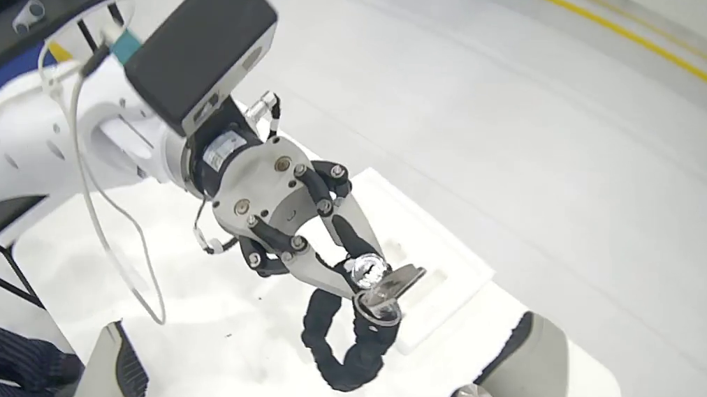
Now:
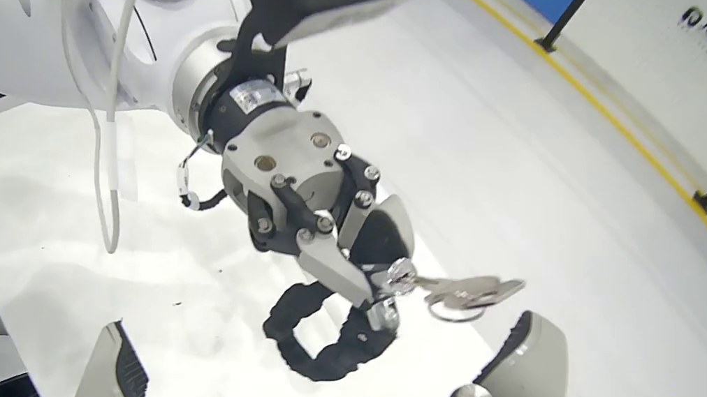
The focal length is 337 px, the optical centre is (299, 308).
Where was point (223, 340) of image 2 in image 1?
[273, 360]
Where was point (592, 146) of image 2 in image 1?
[627, 76]
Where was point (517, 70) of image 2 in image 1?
[524, 21]
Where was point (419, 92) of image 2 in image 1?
[425, 74]
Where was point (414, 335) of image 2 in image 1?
[456, 321]
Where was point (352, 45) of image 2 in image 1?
[349, 50]
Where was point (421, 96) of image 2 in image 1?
[429, 78]
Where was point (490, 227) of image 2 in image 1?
[531, 189]
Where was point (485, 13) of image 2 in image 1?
out of view
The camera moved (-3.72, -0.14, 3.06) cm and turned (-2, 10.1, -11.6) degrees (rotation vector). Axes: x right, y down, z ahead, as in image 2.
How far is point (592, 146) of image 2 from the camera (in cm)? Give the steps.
In image 1: (627, 76)
Lens distortion: too large to triangulate
Estimated depth ≈ 185.1 cm
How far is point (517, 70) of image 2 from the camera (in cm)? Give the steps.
In image 1: (524, 21)
Lens distortion: too large to triangulate
Estimated depth ≈ 196.8 cm
